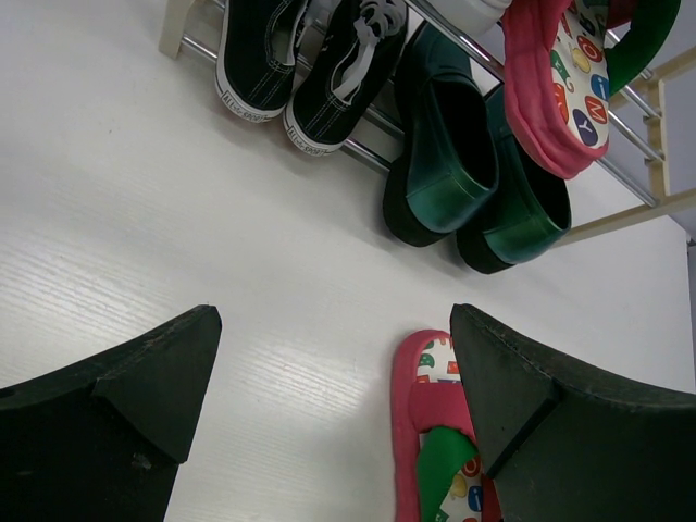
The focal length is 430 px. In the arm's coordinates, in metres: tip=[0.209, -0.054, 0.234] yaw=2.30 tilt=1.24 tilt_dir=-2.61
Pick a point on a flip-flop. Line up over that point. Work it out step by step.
Flip-flop: pixel (443, 486)
Spot straight below the gripper: (202, 362)
Offset right in the image ~ 0.189 m
Offset up in the image ~ -0.099 m
Image right, in the arm's axes = (cos(yaw), sin(yaw)) = (cos(2.30), sin(2.30)) = (-0.666, 0.746)
Image up, in the arm's axes = (-sin(yaw), cos(yaw)) = (-0.746, -0.666)
Move = offset right * image right + offset up * image up = 0.189 * (-0.666, 0.746) + (-0.099) * (-0.746, -0.666) = (-0.052, 0.207) m
New position = tip + move = (0.209, -0.054) + (-0.052, 0.207) = (0.157, 0.153) m
Length of the move = sqrt((-0.052)**2 + 0.207**2) = 0.213 m
Lined up before moving (within 0.02 m)? 0.213 >= 0.02, so no
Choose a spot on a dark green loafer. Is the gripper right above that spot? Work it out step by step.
Dark green loafer: pixel (443, 178)
Spot straight below the gripper: (202, 362)
Offset right in the image ~ 0.162 m
Offset up in the image ~ 0.151 m
Image right, in the arm's axes = (cos(yaw), sin(yaw)) = (cos(2.30), sin(2.30)) = (-0.666, 0.746)
Image up, in the arm's axes = (-sin(yaw), cos(yaw)) = (-0.746, -0.666)
Move = offset right * image right + offset up * image up = 0.162 * (-0.666, 0.746) + 0.151 * (-0.746, -0.666) = (-0.221, 0.020) m
New position = tip + move = (0.209, -0.054) + (-0.221, 0.020) = (-0.012, -0.034) m
Length of the move = sqrt((-0.221)**2 + 0.020**2) = 0.222 m
Lined up (within 0.02 m)? 0.222 >= 0.02, so no
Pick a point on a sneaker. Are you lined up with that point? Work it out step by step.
Sneaker: pixel (365, 35)
Spot straight below the gripper: (202, 362)
Offset right in the image ~ 0.085 m
Offset up in the image ~ 0.268 m
Image right, in the arm's axes = (cos(yaw), sin(yaw)) = (cos(2.30), sin(2.30)) = (-0.666, 0.746)
Image up, in the arm's axes = (-sin(yaw), cos(yaw)) = (-0.746, -0.666)
Move = offset right * image right + offset up * image up = 0.085 * (-0.666, 0.746) + 0.268 * (-0.746, -0.666) = (-0.257, -0.115) m
New position = tip + move = (0.209, -0.054) + (-0.257, -0.115) = (-0.048, -0.169) m
Length of the move = sqrt((-0.257)**2 + (-0.115)**2) = 0.282 m
Lined up (within 0.02 m)? 0.282 >= 0.02, so no
